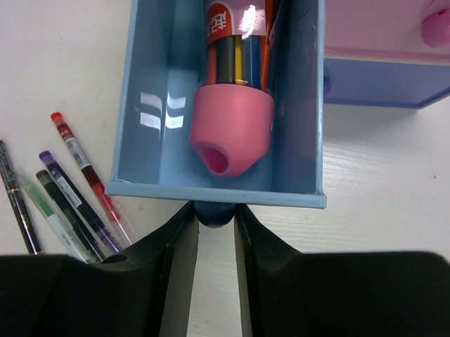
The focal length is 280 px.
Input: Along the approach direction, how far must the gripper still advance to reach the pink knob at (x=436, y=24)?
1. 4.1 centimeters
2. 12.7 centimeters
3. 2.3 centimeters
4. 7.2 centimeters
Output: 4
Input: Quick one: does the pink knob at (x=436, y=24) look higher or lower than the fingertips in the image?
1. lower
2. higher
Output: 2
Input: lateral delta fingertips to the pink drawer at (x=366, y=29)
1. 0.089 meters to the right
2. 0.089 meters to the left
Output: 1
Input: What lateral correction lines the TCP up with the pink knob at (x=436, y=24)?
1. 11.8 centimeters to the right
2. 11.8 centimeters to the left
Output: 1
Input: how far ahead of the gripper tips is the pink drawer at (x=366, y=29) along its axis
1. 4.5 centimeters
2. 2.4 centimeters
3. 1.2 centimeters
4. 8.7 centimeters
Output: 4
